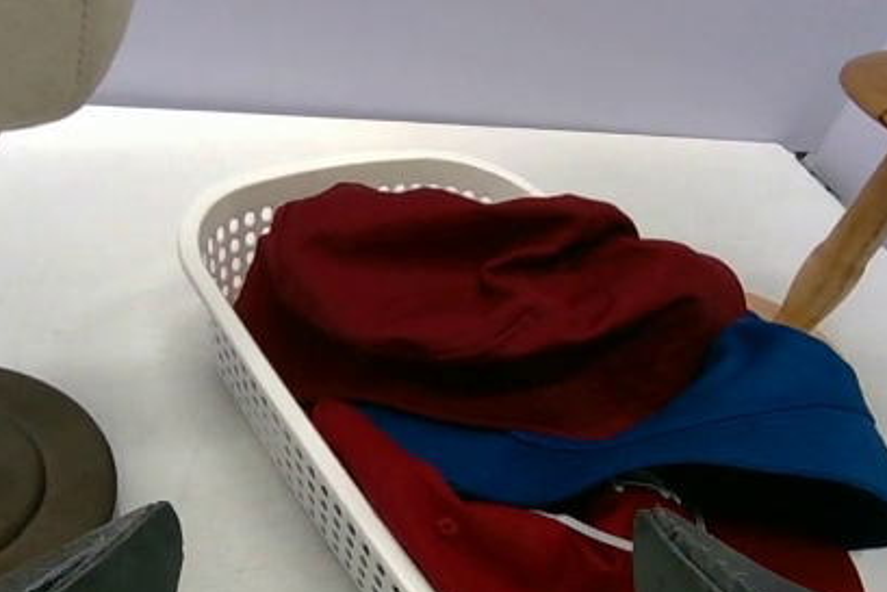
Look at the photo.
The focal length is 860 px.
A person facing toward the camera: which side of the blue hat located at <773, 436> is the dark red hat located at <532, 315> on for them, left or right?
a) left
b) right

b)

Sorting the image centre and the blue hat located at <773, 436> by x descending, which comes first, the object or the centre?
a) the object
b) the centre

a)

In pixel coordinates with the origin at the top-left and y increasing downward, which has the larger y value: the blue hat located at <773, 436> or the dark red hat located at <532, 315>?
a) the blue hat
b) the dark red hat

a)

